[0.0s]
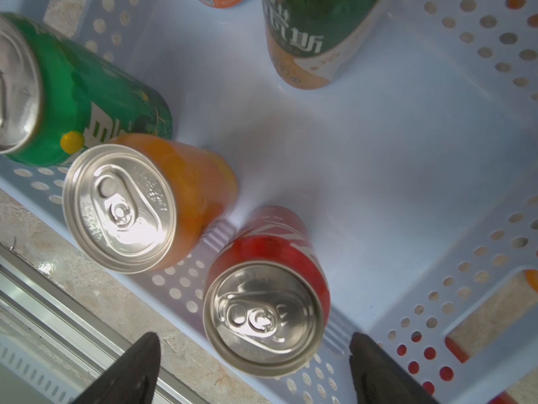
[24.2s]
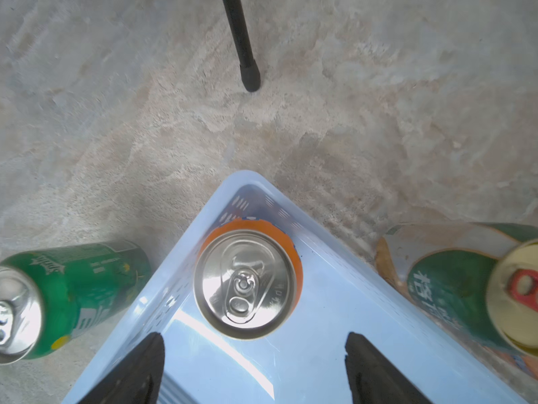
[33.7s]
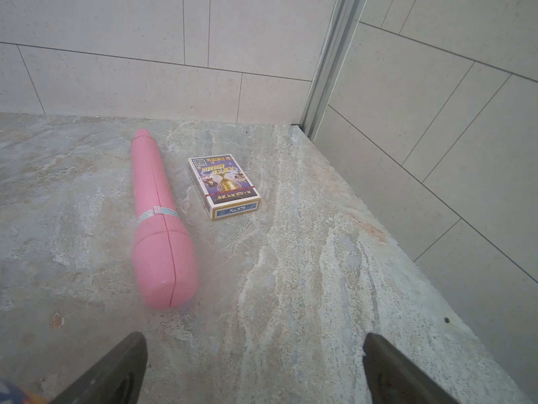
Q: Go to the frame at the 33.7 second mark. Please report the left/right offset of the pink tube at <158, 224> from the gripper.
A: Left: 74 mm.
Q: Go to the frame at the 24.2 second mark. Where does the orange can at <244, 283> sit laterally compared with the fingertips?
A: Left: 6 mm.
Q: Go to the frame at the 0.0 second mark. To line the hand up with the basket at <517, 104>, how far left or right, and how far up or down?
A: Right: 181 mm, up: 80 mm.
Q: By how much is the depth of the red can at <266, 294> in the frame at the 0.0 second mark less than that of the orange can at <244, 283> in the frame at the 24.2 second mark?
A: 24 mm.
